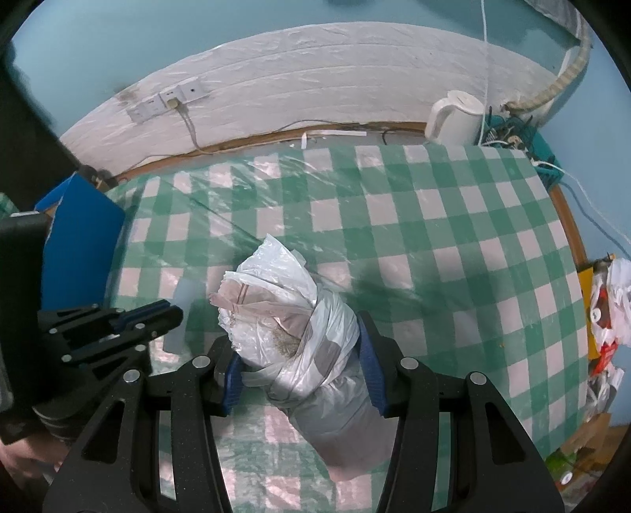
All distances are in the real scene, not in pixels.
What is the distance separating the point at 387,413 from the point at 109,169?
1.348 metres

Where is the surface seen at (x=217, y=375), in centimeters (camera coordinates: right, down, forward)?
(-3.0, 4.1, 7.2)

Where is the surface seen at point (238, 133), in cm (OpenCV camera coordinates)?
(-24.3, -44.6, 79.1)

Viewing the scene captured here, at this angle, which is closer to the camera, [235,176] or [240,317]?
[240,317]

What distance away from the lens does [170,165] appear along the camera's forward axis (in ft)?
2.879

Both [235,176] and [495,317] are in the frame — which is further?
[235,176]

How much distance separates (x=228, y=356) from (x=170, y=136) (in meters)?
0.977

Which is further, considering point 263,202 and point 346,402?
point 263,202

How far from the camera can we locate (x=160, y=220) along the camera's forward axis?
26.2 cm

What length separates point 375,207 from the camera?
24.4cm

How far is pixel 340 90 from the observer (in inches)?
24.81

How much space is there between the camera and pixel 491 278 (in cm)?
19.7

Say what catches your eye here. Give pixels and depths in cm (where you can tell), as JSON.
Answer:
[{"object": "white kettle", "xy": [454, 118], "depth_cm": 49.3}, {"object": "strip", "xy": [183, 304]}, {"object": "white plastic bag", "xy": [283, 311], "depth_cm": 9.4}]

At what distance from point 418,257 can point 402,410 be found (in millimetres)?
186

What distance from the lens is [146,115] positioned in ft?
2.102

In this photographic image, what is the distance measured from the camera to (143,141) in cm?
75.5

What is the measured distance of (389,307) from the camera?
20.9 cm

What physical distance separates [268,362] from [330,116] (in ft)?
2.712
